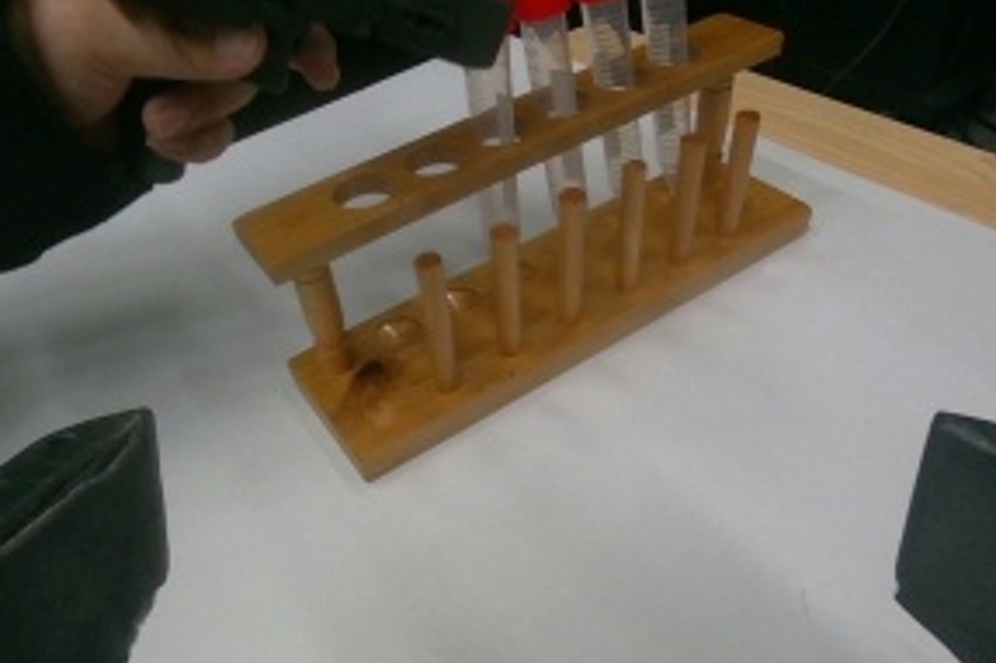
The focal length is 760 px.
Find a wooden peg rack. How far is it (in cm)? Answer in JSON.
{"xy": [407, 376], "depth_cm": 29.9}
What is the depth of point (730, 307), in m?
0.33
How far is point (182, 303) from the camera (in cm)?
37.8
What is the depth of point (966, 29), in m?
1.36
